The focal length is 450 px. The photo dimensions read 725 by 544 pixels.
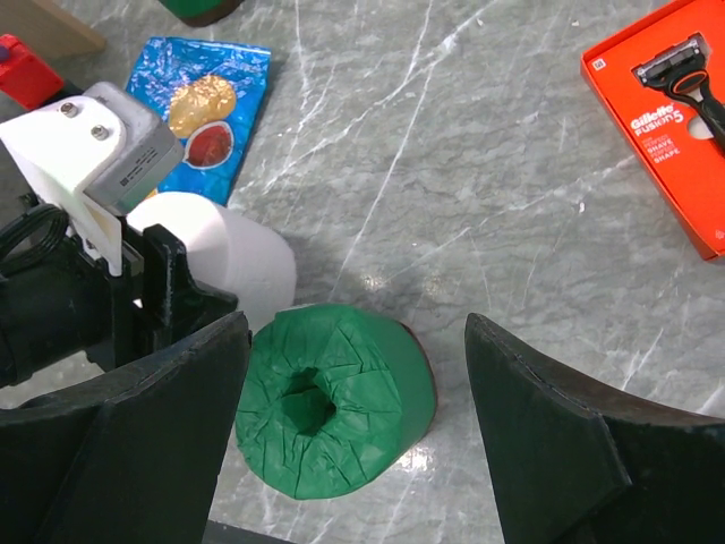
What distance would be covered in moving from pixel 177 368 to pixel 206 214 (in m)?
0.245

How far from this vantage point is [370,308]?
373 millimetres

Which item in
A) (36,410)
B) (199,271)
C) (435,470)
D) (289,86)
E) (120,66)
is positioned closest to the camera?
(36,410)

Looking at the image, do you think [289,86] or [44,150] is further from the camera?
[289,86]

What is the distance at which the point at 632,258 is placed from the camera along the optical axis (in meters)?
0.312

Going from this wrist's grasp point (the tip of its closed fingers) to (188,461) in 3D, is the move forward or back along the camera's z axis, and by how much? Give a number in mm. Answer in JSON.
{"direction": "back", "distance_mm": 48}

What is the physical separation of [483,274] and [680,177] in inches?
5.80

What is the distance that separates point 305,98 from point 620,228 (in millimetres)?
302

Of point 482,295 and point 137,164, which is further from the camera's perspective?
point 482,295

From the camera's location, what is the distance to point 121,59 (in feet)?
1.762

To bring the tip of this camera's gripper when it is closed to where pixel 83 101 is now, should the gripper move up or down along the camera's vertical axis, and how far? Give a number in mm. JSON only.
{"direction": "up", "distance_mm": 83}

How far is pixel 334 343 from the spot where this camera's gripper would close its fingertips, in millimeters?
112

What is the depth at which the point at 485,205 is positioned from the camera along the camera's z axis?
1.160 feet

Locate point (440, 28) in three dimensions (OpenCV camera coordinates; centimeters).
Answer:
(6.1, -21.5, 39.4)

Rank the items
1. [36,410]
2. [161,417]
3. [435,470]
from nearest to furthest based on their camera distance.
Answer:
[36,410], [161,417], [435,470]

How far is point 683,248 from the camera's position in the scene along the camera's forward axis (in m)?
0.302

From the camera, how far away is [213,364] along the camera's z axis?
115 mm

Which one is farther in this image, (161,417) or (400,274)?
(400,274)

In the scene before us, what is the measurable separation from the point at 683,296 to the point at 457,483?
20.5 centimetres

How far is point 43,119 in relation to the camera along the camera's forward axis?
0.546 feet

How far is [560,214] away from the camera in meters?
0.333

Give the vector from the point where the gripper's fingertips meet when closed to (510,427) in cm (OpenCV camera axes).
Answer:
(3.6, 1.7, -5.0)

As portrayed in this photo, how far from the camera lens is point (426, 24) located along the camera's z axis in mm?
399

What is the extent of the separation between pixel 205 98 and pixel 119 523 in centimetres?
45.3

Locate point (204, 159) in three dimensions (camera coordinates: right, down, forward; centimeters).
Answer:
(-16.4, -10.9, 43.6)

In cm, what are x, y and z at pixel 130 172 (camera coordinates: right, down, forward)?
(-9.7, -3.9, 17.7)
